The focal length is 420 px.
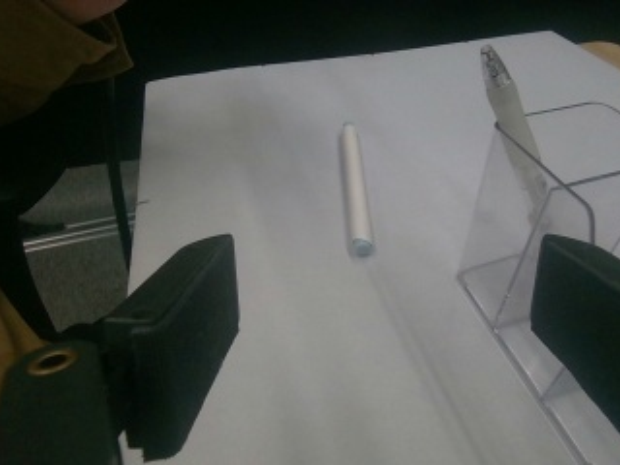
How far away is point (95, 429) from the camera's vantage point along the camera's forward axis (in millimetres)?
49

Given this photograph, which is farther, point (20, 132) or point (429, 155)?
point (20, 132)

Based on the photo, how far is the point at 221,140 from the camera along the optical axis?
370 mm

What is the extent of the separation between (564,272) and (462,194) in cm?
23.1

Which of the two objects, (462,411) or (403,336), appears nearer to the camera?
(462,411)

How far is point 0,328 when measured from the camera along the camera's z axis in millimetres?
267

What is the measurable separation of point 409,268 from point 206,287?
0.635ft

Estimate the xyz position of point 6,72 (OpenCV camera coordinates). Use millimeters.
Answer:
(-209, -111, 306)

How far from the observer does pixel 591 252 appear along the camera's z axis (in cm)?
8.0

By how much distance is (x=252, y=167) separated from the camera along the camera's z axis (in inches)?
13.32

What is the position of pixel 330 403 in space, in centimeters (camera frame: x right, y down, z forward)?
(1.0, 8.1, 19.8)

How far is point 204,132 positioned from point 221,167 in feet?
0.193

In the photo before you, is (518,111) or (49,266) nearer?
(518,111)

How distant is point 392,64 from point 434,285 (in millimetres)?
315

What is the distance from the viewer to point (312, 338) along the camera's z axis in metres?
0.224

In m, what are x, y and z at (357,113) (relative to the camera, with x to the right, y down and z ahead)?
(0.045, -0.112, 0.393)

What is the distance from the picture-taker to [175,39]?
892 millimetres

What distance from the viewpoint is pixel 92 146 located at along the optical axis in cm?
139.5

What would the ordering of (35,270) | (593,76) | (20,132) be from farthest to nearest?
(35,270)
(593,76)
(20,132)

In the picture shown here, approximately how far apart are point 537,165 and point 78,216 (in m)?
1.465

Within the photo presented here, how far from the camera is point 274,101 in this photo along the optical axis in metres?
0.416

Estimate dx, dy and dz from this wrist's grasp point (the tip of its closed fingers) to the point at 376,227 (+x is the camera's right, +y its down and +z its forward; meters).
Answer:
(0.028, -0.010, 0.171)

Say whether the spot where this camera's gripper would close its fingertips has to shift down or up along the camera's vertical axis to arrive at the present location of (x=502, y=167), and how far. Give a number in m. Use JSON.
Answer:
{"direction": "up", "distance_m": 0.035}

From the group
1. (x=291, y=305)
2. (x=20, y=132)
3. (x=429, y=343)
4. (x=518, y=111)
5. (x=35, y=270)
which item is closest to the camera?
(x=518, y=111)

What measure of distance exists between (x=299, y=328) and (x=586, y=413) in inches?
5.66

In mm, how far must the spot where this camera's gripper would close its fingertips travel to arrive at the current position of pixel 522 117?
107

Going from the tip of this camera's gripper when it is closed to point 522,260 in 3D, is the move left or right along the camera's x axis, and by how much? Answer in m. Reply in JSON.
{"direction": "right", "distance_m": 0.074}
